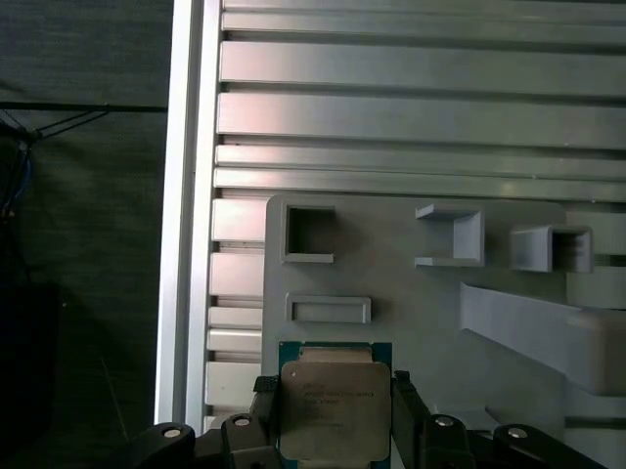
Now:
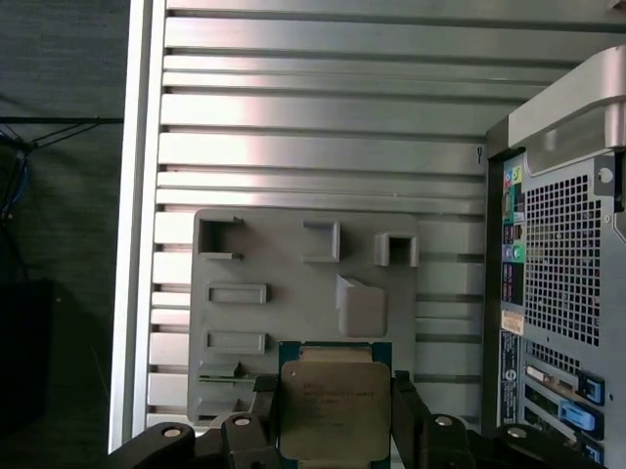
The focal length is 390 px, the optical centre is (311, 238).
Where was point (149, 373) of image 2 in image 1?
[204, 416]
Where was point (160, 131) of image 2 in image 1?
[219, 90]
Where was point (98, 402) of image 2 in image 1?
[107, 415]
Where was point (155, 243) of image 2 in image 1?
[212, 241]
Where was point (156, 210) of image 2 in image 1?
[214, 196]
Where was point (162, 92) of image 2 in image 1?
[221, 39]
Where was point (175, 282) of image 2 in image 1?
[238, 294]
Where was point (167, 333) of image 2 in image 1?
[227, 362]
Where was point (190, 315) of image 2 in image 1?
[262, 338]
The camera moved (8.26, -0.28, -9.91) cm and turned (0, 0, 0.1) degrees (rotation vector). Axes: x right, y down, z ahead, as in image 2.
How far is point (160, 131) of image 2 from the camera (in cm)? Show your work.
Same point in image 1: (219, 90)
Lens distortion: small
With the camera's turn undone = (219, 90) rotated by (0, 0, -0.1) degrees = (219, 90)
Disparity in x = 219 - 160 = 59 px
Pixels from centre = 219 - 311 = -92 px
Depth = (focal length * move right - pixels from centre * move ahead) / disparity = (390 * 8.26 - (-92) * (-9.91)) / 59 = (3221.4 - 911.72) / 59 = 2309.68 / 59 = 39.1 cm
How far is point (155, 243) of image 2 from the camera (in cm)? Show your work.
Same point in image 1: (212, 241)
Lens distortion: small
With the camera's turn undone = (212, 241) rotated by (0, 0, -0.1) degrees = (212, 241)
Disparity in x = 212 - 155 = 57 px
Pixels from centre = 212 - 311 = -99 px
Depth = (focal length * move right - pixels from centre * move ahead) / disparity = (390 * 8.26 - (-99) * (-9.91)) / 57 = (3221.4 - 981.09) / 57 = 2240.31 / 57 = 39.3 cm
